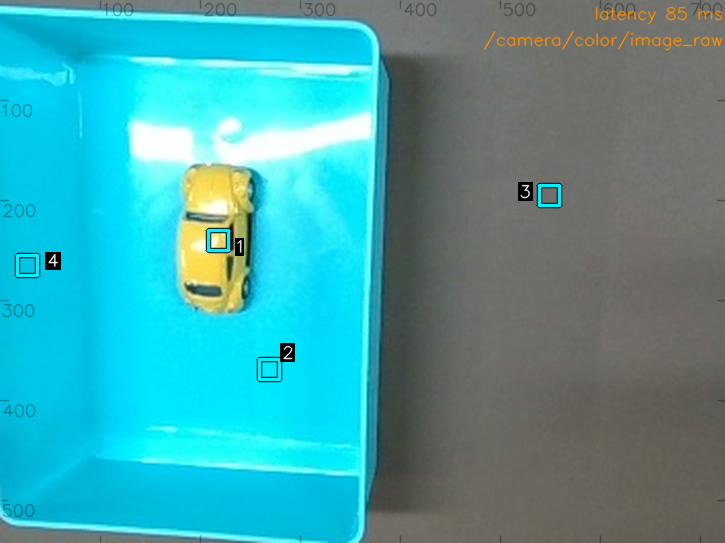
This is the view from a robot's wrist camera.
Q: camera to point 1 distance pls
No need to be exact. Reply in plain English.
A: The scene depth at point 1 is 56 cm.
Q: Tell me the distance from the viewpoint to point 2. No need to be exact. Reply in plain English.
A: As far as I can tell, point 2 is 61 cm from the camera.
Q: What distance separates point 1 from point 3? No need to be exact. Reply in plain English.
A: The actual distance between point 1 and point 3 is close to 23 cm.
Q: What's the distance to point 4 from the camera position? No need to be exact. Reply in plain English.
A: Relative to the camera, point 4 sits at a depth of 55 cm.
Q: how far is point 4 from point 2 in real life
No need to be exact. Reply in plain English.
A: The straight-line distance between point 2 and point 4 is 17 cm.
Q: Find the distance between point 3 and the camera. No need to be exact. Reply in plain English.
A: The picture puts point 3 at a depth of 55 cm.
